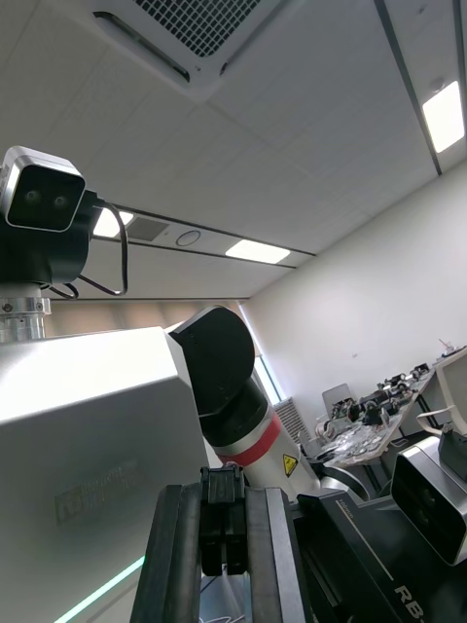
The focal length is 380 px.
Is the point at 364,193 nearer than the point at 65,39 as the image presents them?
No

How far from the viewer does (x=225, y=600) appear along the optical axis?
265.0cm

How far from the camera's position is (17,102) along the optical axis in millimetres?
1679

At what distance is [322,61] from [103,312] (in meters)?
3.20

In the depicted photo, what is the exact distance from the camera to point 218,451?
0.45 metres

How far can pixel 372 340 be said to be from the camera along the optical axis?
4.99m

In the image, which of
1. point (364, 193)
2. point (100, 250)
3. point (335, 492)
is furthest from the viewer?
point (364, 193)

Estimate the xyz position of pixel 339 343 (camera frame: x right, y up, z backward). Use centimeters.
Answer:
(152.6, -42.1, -526.5)

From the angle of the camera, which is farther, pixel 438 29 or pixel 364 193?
pixel 364 193

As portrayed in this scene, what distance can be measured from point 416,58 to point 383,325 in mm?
3087

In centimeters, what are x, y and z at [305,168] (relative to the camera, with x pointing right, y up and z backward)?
(66.1, 123.6, -327.9)

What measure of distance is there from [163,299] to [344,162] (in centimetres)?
266.6

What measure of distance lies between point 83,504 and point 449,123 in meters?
4.38

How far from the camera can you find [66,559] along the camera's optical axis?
20.0cm

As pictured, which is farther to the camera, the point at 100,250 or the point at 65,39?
the point at 100,250

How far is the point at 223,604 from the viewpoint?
2.59m

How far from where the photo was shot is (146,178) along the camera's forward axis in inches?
101.23

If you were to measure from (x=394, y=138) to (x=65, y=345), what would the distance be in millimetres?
3845

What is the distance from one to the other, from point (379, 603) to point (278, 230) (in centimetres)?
423.5

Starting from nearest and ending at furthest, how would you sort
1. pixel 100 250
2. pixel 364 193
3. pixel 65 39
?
pixel 65 39
pixel 100 250
pixel 364 193

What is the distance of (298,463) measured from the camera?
0.47 meters

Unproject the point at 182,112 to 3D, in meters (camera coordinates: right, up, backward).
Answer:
(-0.256, 1.122, -2.130)

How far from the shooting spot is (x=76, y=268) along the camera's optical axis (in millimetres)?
300
